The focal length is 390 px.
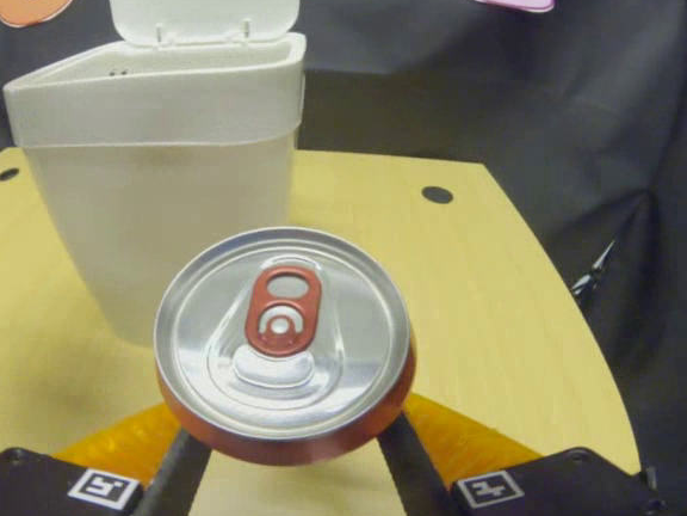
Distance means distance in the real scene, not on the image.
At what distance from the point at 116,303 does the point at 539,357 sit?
0.433 meters

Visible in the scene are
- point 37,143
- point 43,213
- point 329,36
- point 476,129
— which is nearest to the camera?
point 37,143

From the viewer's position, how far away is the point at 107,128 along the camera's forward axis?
6.75 inches

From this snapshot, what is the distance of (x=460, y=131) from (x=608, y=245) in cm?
50.8

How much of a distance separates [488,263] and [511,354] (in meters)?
0.158

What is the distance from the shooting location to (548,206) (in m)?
0.732

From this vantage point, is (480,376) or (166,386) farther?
(480,376)

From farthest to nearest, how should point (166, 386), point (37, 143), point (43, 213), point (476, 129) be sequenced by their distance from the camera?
point (476, 129) > point (43, 213) > point (37, 143) > point (166, 386)

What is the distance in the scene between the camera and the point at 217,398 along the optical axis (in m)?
0.085

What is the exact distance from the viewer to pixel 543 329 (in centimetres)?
40.4

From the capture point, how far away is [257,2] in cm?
26.7

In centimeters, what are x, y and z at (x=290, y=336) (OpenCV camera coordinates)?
(-1.3, 2.2, 9.3)

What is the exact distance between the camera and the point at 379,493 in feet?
0.840

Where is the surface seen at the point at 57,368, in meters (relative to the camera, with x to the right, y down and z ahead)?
(-0.282, 0.137, 0.292)

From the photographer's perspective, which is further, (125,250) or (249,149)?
(125,250)

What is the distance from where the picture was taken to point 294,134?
0.222 m

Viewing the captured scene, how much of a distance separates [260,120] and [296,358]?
0.151 m

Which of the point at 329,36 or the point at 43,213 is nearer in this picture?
the point at 43,213

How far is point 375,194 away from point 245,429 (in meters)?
0.544

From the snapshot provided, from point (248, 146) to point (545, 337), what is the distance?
393mm

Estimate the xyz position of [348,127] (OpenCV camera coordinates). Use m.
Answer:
(0.014, -0.269, 0.663)

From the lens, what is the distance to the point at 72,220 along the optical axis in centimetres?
22.2

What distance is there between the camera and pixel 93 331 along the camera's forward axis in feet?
1.109
